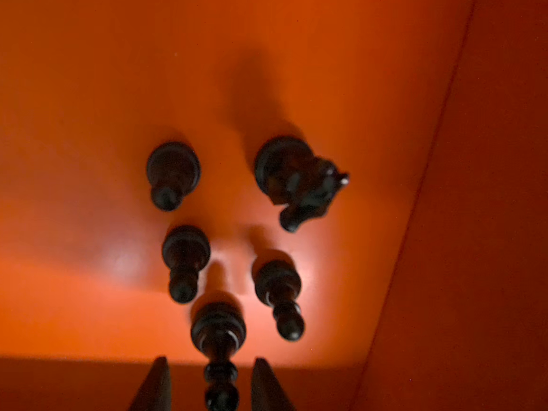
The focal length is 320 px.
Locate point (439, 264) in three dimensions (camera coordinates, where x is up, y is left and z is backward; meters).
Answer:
(-0.015, -0.044, -0.101)

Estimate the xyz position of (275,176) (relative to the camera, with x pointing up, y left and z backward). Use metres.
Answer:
(0.007, 0.001, -0.088)

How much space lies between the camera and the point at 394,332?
0.12 metres

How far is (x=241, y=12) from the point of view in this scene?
3.20 inches

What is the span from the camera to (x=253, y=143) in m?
0.10

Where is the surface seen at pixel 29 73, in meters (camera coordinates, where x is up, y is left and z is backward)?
(0.034, 0.067, -0.075)

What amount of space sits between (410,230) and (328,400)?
7.5 centimetres

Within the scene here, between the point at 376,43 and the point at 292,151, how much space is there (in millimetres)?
35

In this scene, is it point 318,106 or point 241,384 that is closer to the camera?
point 318,106

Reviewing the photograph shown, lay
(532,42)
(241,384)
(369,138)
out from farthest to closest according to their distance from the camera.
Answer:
(241,384)
(369,138)
(532,42)

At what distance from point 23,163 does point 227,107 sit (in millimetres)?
63

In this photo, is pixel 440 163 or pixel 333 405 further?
pixel 333 405

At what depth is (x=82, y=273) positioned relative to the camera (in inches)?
3.92

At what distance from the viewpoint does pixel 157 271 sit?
0.343 feet

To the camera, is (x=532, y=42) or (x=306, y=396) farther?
(x=306, y=396)

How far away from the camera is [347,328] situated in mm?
128

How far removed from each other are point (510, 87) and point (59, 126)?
113 millimetres

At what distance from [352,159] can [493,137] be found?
0.105 ft

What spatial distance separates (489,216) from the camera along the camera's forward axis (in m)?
0.09

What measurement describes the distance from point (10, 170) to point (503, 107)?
130mm

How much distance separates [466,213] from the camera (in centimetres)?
9.3

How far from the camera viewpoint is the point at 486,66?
0.09 metres

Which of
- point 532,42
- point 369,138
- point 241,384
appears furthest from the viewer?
point 241,384
